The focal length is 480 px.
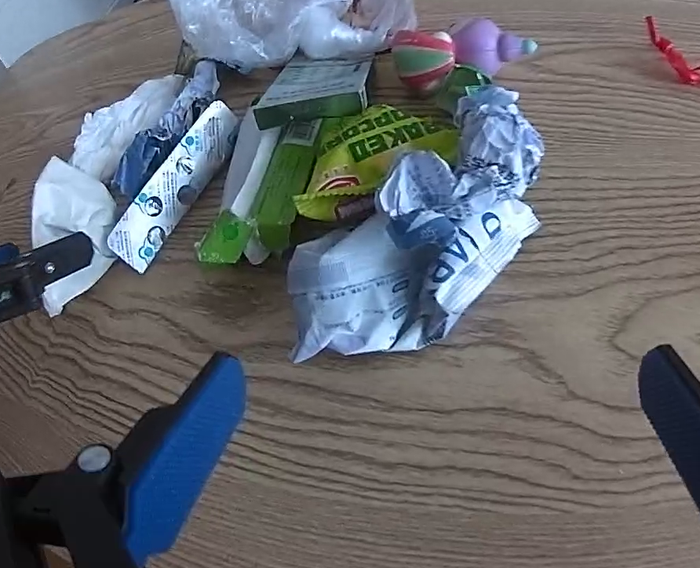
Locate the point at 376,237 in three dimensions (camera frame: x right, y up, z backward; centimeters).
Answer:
(1.0, 1.8, -18.1)

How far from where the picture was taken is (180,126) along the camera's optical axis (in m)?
0.289

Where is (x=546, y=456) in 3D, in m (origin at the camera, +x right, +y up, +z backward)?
(0.074, -0.070, -0.170)

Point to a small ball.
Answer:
(425, 54)

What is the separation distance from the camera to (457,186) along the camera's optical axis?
164 mm

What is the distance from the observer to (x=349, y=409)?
203 millimetres

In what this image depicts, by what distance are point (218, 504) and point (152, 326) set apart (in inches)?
4.08

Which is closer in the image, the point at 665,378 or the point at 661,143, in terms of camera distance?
the point at 665,378

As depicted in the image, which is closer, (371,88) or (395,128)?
(395,128)

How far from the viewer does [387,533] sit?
0.575ft

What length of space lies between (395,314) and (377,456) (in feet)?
0.197

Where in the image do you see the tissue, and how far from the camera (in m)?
[72,211], 0.243 m

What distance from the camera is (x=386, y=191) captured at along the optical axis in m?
0.166

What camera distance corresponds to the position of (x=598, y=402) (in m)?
0.172

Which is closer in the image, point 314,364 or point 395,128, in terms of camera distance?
point 395,128

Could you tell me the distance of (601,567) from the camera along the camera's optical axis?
14.4 cm

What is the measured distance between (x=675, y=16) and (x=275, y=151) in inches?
11.95

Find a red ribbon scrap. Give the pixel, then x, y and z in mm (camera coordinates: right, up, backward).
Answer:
(681, 61), at (199, 133, -218)

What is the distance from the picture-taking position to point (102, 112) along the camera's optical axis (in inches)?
12.19

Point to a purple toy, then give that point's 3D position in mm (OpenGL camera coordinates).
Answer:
(488, 42), at (71, 129, -227)

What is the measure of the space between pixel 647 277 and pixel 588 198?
0.168ft

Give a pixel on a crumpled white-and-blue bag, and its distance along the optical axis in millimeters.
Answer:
(410, 266), 188 millimeters
